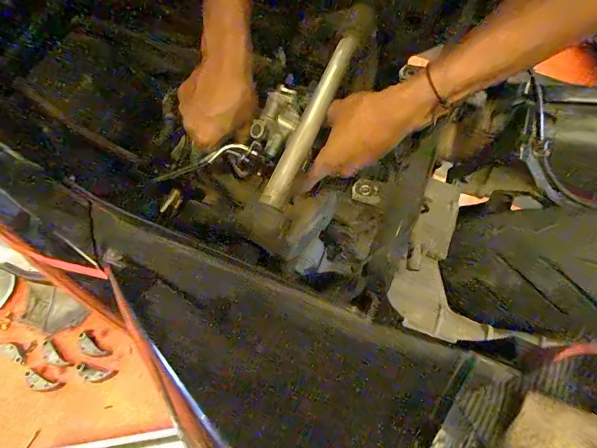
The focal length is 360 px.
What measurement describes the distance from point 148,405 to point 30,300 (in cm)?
40.1

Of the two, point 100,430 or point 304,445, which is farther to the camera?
point 100,430

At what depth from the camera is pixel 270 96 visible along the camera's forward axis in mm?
390

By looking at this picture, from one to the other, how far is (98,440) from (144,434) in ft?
0.344

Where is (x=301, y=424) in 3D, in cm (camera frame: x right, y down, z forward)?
(0.2, 10.9, 19.5)

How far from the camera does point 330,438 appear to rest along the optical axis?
185mm

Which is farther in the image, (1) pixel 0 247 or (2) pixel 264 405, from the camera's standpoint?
(1) pixel 0 247

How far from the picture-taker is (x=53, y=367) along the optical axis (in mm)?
834

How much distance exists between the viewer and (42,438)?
2.580ft

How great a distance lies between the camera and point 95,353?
33.49 inches

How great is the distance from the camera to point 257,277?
0.825 ft

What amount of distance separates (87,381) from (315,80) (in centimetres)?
83.1

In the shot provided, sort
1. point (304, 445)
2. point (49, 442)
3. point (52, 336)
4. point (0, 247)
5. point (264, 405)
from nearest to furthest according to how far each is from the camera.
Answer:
point (304, 445) → point (264, 405) → point (0, 247) → point (49, 442) → point (52, 336)

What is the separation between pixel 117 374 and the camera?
0.844 meters

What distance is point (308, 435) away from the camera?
190 mm

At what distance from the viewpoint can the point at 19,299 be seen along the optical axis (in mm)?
901

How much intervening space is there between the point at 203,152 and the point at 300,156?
11.2cm

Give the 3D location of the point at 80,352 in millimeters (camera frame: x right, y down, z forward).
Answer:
(-515, 302, 847)

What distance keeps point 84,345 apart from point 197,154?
2.363 ft

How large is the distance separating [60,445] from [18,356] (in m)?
0.234

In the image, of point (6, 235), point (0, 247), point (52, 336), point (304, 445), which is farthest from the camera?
point (52, 336)

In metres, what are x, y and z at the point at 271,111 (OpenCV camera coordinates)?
(-0.029, -0.122, 0.388)
